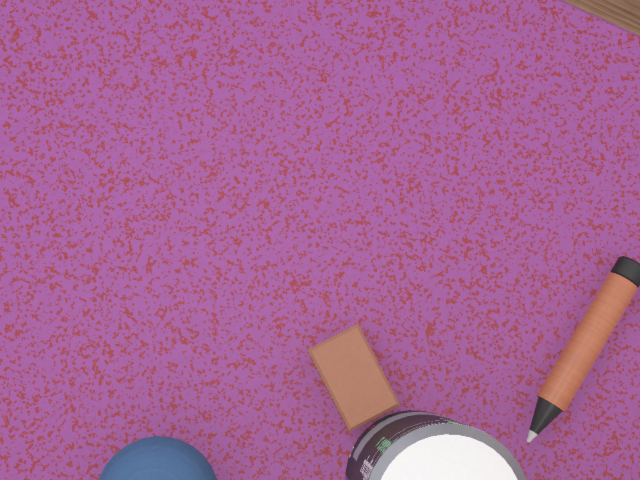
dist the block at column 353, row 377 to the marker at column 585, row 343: 11.4 centimetres
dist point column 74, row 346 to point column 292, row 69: 17.5 centimetres
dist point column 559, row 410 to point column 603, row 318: 4.9 centimetres
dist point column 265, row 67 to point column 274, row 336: 13.5 centimetres
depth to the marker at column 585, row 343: 56.7 centimetres
